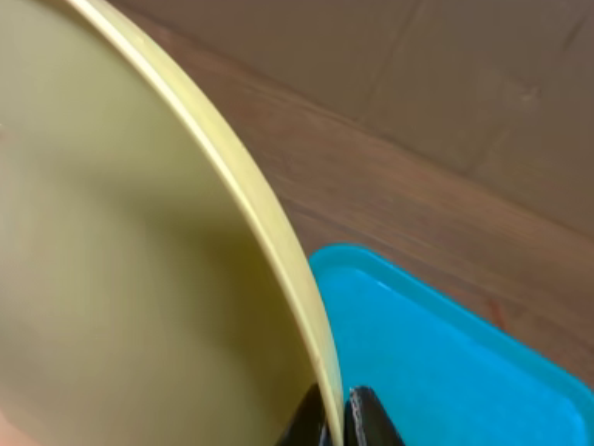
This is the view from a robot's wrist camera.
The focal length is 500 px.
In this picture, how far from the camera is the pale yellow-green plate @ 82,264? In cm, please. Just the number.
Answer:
12.9
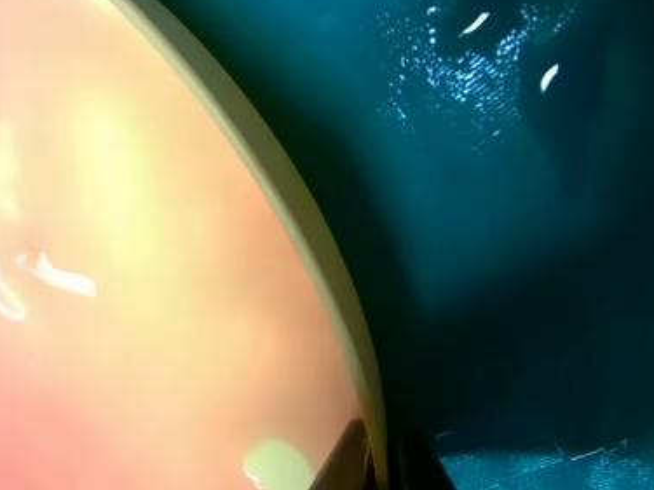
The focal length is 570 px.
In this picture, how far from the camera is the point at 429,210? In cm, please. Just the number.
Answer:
8.3
